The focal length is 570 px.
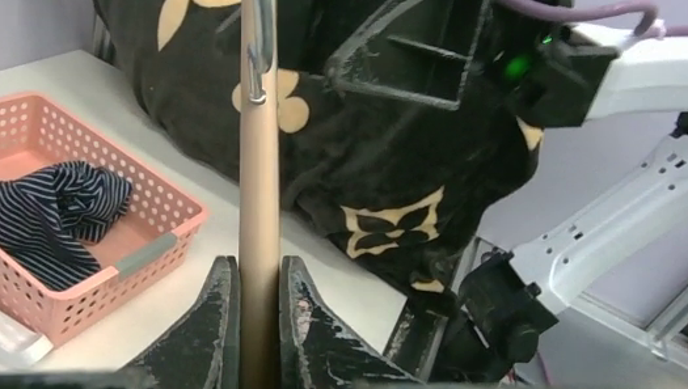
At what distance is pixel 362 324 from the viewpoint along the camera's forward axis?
2.206 ft

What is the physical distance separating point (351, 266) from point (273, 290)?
2.113ft

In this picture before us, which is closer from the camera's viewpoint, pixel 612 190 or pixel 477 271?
pixel 612 190

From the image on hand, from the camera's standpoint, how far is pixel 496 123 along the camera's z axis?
2.188 ft

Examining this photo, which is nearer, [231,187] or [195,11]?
[195,11]

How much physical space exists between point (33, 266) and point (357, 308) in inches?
14.50

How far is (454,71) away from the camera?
278 millimetres

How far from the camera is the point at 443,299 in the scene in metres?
0.741

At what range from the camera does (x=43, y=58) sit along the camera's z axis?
2.932 feet

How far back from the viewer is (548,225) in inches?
34.99

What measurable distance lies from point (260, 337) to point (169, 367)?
0.018 metres

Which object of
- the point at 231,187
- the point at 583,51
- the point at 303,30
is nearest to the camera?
the point at 303,30

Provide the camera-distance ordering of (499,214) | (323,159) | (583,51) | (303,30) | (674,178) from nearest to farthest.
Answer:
(303,30) → (583,51) → (674,178) → (323,159) → (499,214)

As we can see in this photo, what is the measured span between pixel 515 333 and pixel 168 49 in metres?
0.537

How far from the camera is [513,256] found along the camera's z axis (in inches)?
23.38

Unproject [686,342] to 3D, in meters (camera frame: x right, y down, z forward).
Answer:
(0.496, 0.217, 0.894)

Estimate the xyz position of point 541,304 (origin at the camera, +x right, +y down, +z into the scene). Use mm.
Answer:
(186, 105, 566)

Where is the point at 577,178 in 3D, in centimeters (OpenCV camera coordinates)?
(32.5, -2.2, 84.6)

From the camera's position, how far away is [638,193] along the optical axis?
0.538 meters

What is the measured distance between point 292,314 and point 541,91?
0.331 meters

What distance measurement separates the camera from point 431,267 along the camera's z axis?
29.54 inches

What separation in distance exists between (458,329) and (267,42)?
54.2 cm

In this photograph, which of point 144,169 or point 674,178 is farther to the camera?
point 144,169
